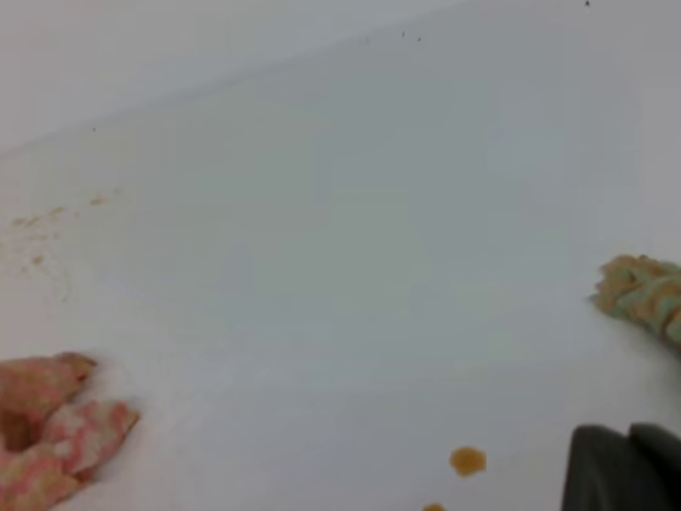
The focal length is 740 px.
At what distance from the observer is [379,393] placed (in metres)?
0.320

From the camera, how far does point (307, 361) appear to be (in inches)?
13.45

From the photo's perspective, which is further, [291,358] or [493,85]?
[493,85]

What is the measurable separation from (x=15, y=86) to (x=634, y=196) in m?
0.435

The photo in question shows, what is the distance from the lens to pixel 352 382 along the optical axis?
0.327 m

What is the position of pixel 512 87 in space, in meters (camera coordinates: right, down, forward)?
(0.111, -0.108, 0.489)

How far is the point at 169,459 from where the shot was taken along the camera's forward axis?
314 millimetres

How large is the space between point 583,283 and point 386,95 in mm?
222

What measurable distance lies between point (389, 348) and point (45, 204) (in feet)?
0.945

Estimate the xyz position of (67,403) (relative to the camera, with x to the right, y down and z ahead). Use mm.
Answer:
(-127, 69, 340)

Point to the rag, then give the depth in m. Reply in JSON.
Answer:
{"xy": [22, 455], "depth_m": 0.290}

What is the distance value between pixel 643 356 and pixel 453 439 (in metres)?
0.089

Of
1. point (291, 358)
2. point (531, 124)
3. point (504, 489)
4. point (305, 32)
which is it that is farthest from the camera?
point (305, 32)

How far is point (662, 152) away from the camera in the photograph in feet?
1.360

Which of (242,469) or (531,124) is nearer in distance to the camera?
(242,469)

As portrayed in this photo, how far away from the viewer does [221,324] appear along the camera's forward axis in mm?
372

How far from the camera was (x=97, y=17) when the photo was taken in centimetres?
53.9

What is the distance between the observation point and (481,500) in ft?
0.905
